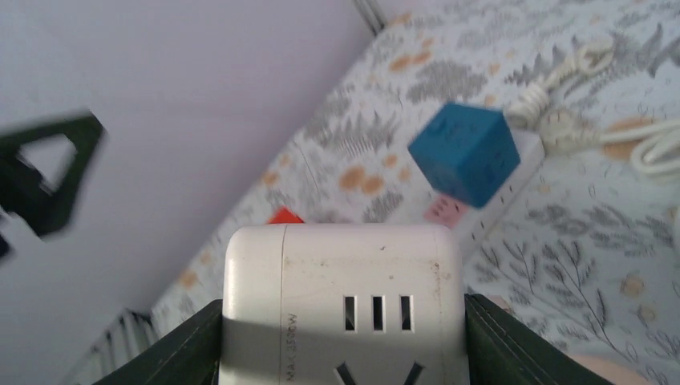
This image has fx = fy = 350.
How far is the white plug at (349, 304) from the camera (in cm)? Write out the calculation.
Physical size ≈ 5.6 cm
Edges: (222, 304), (464, 304)
Size in the image = 464 − 222 = 242 px
Depth = focal length × physical size ÷ size in the image = 350 × 5.6 ÷ 242 = 8.1 cm
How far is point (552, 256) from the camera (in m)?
0.26
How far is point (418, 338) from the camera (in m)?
0.07
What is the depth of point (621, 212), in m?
0.26
